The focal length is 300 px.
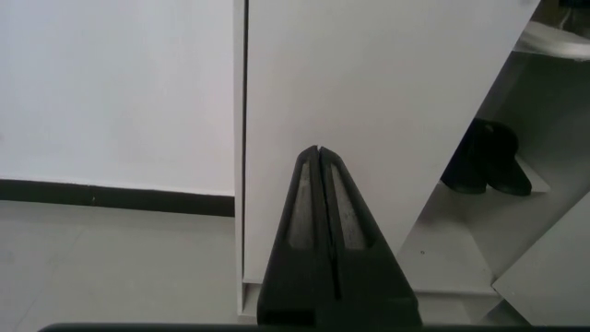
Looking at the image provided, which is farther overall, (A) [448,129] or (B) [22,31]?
(B) [22,31]

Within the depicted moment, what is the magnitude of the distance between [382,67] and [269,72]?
96 millimetres

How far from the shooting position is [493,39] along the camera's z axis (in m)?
0.247

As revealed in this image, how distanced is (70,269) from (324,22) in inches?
26.58

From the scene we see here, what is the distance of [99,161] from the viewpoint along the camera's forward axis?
2.078ft

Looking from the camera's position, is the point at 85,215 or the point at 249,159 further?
the point at 85,215

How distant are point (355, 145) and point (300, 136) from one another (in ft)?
0.192

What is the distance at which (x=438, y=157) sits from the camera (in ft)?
1.071

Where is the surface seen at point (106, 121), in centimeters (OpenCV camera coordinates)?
(-35.7, -9.3, 57.2)

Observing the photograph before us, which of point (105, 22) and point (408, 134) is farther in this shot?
point (105, 22)

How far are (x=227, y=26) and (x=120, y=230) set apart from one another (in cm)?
50.0

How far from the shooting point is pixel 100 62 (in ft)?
1.650

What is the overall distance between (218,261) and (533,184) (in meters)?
0.588

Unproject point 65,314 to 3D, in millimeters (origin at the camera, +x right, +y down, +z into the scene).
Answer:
(-411, 261, 541)

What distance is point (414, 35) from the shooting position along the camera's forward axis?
0.241 metres

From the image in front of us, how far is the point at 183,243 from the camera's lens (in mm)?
665

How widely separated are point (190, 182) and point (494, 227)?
621 mm

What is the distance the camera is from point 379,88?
26.9 centimetres

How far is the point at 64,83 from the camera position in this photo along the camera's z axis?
1.724 feet

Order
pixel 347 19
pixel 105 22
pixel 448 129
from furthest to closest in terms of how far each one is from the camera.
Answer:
pixel 105 22, pixel 448 129, pixel 347 19

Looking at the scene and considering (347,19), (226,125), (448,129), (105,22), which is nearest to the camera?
(347,19)

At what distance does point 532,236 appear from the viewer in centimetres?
47.4

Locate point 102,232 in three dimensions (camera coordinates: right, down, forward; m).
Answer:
(-0.420, 0.139, 0.660)
